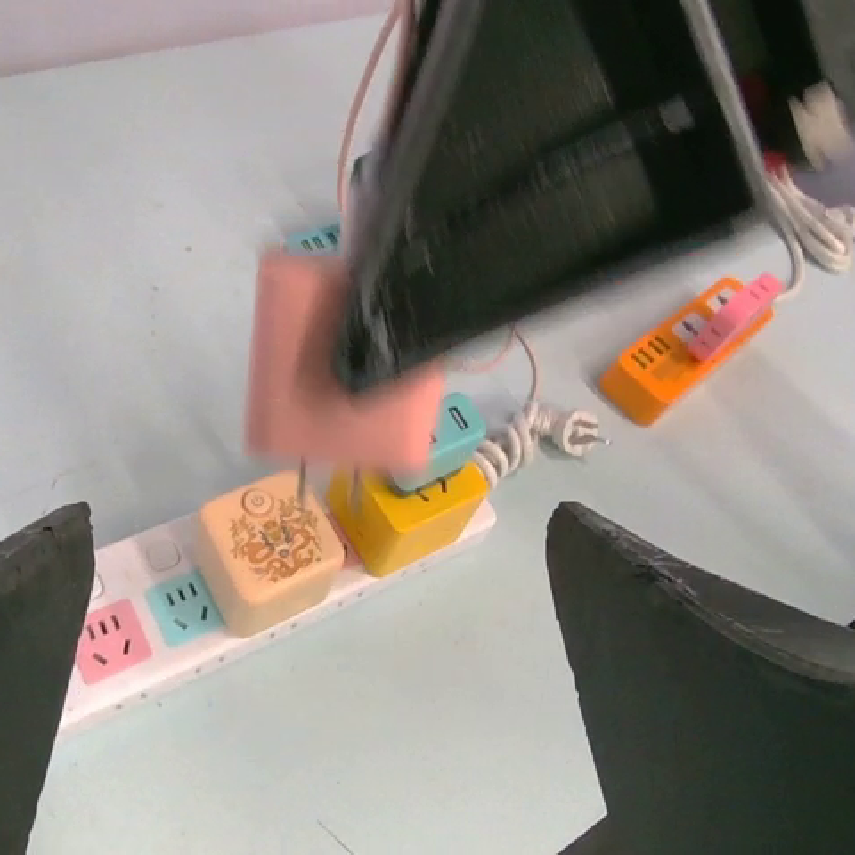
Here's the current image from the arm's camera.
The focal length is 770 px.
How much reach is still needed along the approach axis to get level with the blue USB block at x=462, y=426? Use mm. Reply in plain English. The blue USB block at x=462, y=426 lies ahead of the gripper tips, along the gripper axis, by 146 mm.
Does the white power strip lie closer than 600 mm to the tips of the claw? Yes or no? yes
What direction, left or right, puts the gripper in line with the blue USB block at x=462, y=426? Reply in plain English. In this image, the blue USB block at x=462, y=426 sits on the gripper's right.
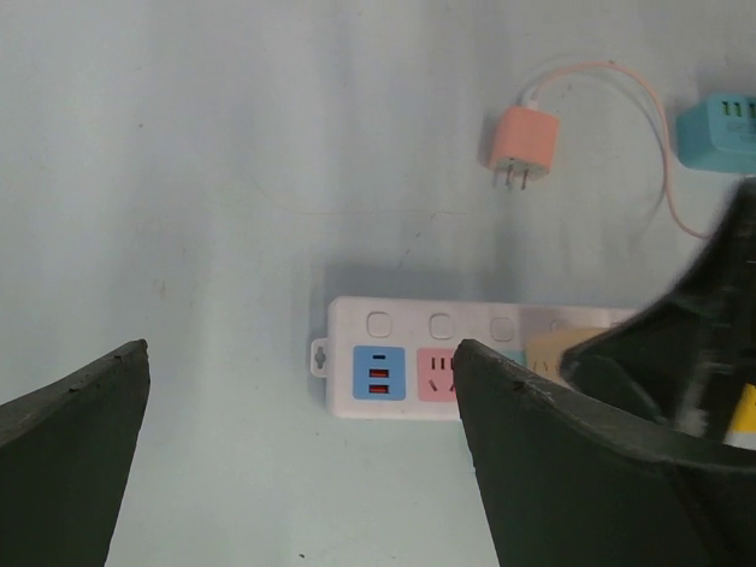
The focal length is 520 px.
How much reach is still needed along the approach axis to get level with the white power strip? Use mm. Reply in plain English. The white power strip lies ahead of the gripper tips, along the gripper axis, by 103 mm.
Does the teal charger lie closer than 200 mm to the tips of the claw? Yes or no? no
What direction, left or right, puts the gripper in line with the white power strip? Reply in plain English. In this image, the white power strip sits on the gripper's right.
